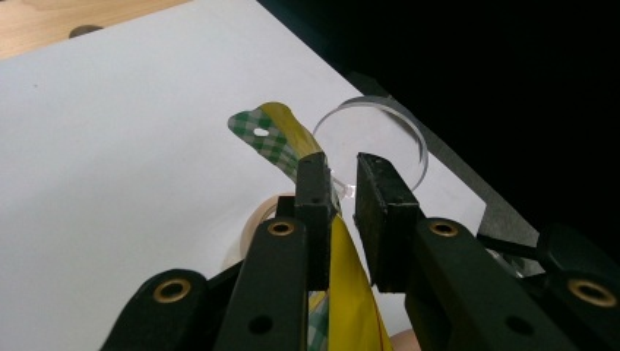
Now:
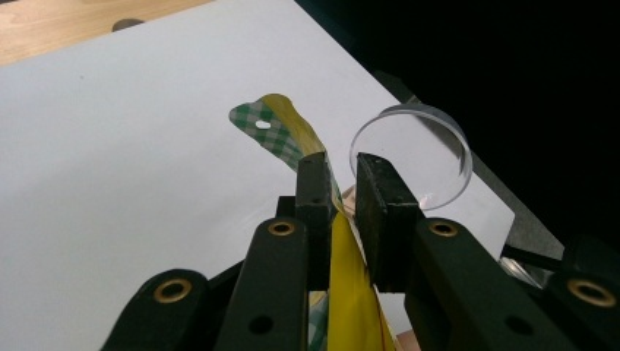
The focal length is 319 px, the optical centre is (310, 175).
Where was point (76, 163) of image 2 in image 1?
[31, 173]
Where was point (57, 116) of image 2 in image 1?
[9, 126]
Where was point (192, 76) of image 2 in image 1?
[155, 81]
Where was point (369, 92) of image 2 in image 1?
[338, 91]
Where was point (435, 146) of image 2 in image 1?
[391, 136]
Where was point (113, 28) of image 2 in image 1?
[70, 35]
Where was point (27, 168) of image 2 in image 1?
out of view
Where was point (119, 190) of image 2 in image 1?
[79, 200]
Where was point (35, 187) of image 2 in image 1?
out of view
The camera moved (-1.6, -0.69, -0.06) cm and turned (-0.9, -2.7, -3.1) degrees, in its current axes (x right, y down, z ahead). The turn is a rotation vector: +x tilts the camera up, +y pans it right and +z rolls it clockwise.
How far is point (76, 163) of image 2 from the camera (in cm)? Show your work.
In image 1: (31, 173)
Lens distortion: small
With the camera's turn undone = (31, 173) rotated by (0.9, 2.7, 3.1) degrees = (57, 154)
Disparity in x = 57 - 76 = -19 px
Pixels from centre = 57 - 310 = -253 px
Depth = (focal length × move right - pixels from centre × move ahead) / disparity = (319 × (-1.6) - (-253) × (-0.06)) / (-19) = (-510.4 - 15.18) / (-19) = -525.58 / (-19) = 27.7 cm
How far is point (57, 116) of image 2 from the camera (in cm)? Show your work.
In image 1: (9, 126)
Lens distortion: small
With the camera's turn undone = (9, 126) rotated by (0.9, 2.7, 3.1) degrees = (38, 108)
Disparity in x = 38 - 57 = -19 px
Pixels from centre = 38 - 310 = -272 px
Depth = (focal length × move right - pixels from centre × move ahead) / disparity = (319 × (-1.6) - (-272) × (-0.06)) / (-19) = (-510.4 - 16.32) / (-19) = -526.72 / (-19) = 27.7 cm
